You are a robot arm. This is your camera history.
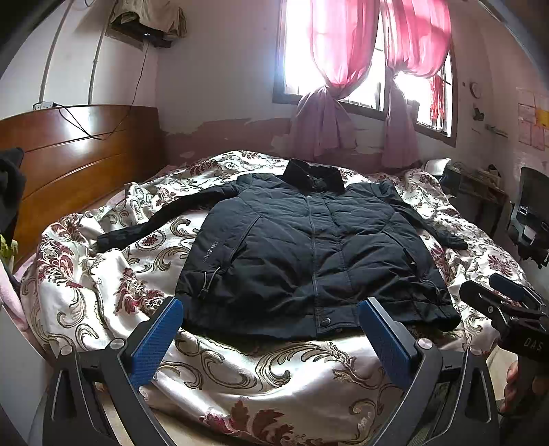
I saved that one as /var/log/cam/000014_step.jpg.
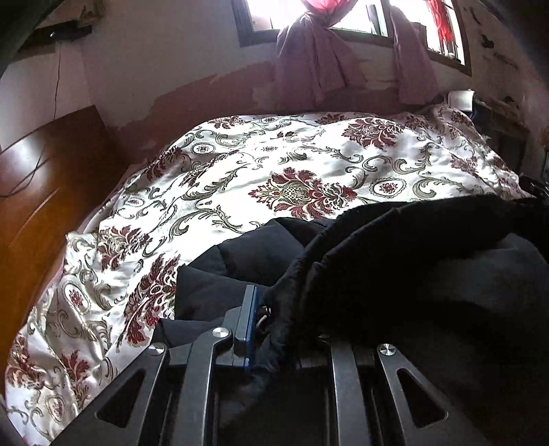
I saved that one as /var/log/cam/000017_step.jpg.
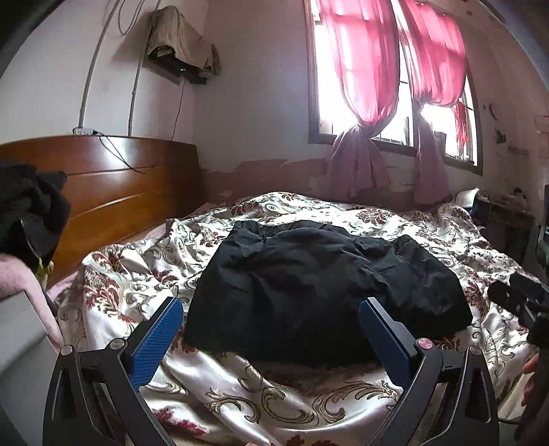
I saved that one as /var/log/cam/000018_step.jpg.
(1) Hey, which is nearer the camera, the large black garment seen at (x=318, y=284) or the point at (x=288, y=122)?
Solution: The large black garment seen at (x=318, y=284)
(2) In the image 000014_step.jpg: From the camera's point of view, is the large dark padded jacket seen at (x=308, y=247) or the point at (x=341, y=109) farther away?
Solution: The point at (x=341, y=109)
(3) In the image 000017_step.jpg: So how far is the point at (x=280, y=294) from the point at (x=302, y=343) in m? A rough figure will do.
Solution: 0.03 meters
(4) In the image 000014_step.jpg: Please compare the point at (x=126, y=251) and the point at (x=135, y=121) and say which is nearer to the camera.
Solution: The point at (x=126, y=251)
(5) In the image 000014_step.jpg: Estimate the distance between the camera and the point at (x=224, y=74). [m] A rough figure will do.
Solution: 1.23 meters
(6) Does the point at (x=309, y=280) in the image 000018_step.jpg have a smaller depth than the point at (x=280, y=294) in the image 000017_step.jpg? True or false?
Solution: False
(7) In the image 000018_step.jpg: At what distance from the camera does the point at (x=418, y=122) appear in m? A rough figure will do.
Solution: 1.24 meters
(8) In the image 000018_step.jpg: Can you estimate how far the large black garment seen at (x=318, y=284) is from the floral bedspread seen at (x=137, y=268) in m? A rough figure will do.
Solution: 0.54 meters
